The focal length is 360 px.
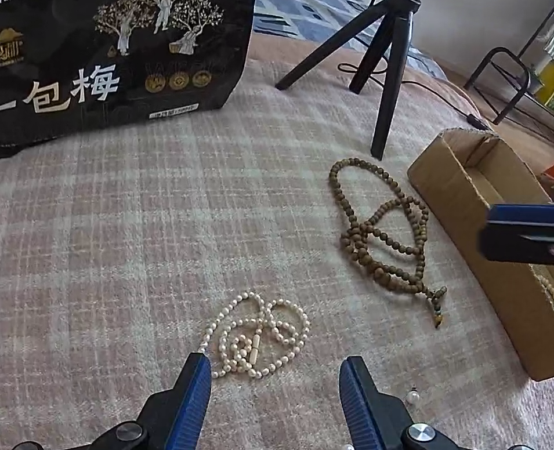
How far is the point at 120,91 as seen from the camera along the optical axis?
0.814ft

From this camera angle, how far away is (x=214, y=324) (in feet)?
0.649

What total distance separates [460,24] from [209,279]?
2193 millimetres

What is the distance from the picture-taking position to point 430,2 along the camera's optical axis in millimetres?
1527

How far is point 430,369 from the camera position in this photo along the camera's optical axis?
225 mm

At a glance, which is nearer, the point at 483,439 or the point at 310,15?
the point at 483,439

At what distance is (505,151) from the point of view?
1.268 ft

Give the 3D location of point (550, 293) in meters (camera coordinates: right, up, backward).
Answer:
(0.327, -0.068, -0.329)

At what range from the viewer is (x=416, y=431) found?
2.71 inches

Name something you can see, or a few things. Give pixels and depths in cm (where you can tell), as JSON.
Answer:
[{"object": "cardboard box", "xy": [511, 278], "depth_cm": 26.0}, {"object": "black snack bag", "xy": [97, 46], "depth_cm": 21.0}, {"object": "white pearl necklace", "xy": [257, 335]}, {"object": "black tripod", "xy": [390, 69], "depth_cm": 32.5}, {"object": "brown wooden bead necklace", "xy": [384, 234]}]

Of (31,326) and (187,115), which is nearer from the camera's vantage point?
(31,326)

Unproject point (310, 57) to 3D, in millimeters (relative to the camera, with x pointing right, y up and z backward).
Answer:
(37, 186, -363)

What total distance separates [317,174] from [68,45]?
227 mm

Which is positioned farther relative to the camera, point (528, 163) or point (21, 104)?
point (528, 163)

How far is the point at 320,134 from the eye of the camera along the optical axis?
0.350 m

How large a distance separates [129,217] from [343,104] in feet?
0.955

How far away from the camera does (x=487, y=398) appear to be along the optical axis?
0.743 feet

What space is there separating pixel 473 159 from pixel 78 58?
43.7 centimetres
